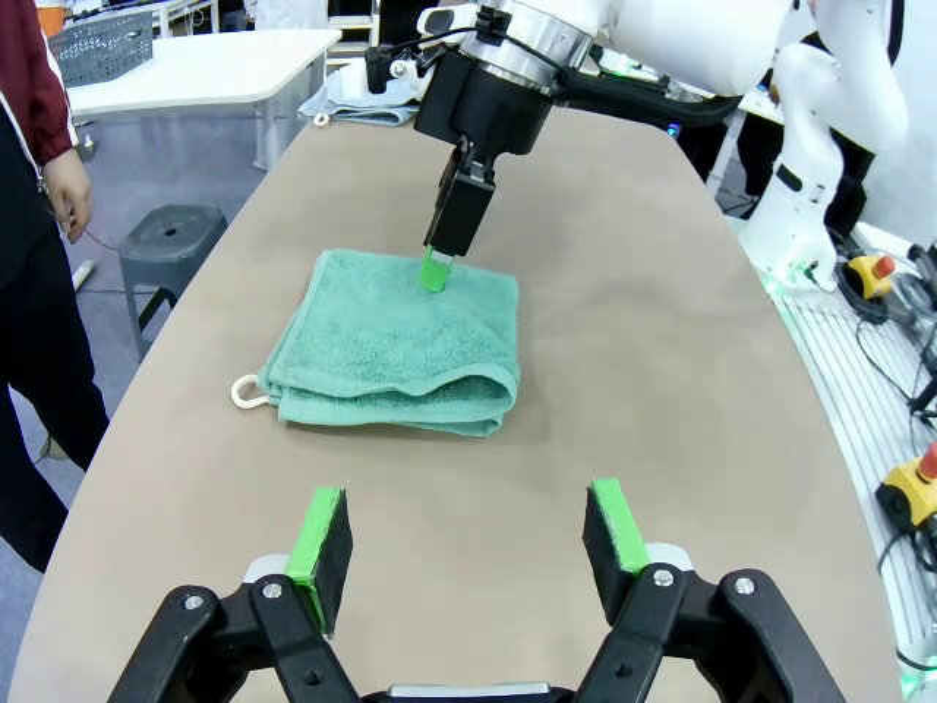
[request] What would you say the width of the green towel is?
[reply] roughly 18.4 cm
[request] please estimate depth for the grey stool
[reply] Approximately 119.1 cm.
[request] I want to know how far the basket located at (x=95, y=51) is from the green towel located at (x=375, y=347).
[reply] Somewhere around 114.1 cm.
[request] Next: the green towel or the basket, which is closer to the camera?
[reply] The green towel, by the look of it.
